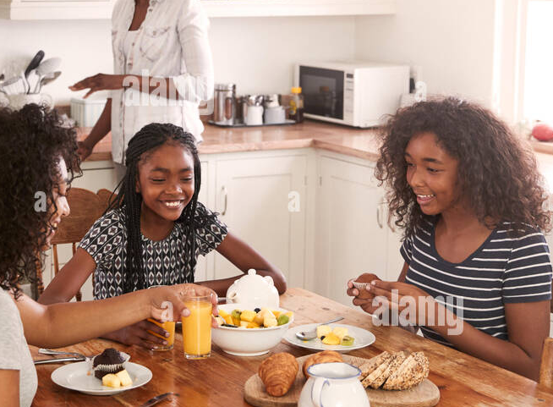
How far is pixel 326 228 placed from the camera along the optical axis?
4.30 meters

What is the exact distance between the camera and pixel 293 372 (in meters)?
1.84

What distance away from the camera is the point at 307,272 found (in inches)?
173

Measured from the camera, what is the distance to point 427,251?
7.75 feet

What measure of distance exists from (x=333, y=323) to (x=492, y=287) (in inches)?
12.9

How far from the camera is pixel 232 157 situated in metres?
4.06

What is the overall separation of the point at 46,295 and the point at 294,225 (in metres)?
2.03

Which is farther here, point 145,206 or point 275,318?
point 145,206

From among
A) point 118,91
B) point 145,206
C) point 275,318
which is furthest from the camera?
point 118,91

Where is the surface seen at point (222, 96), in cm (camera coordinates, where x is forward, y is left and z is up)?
(448, 22, 44)

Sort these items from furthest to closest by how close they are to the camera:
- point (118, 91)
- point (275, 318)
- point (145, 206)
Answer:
point (118, 91) → point (145, 206) → point (275, 318)

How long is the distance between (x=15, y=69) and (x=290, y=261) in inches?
52.1

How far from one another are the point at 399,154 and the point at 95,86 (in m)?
1.22

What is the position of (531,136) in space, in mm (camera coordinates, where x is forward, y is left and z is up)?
(4131, -948, 253)

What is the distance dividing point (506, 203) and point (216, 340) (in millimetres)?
668

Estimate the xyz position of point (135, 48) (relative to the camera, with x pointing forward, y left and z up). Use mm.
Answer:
(3466, 457, 504)

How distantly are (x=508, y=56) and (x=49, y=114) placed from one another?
284 centimetres

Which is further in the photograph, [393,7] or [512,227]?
[393,7]

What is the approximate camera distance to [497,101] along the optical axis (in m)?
4.25

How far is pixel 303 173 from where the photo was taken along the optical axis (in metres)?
4.27

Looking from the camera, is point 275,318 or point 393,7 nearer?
point 275,318

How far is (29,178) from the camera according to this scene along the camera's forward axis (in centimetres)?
163

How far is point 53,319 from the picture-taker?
6.55 ft
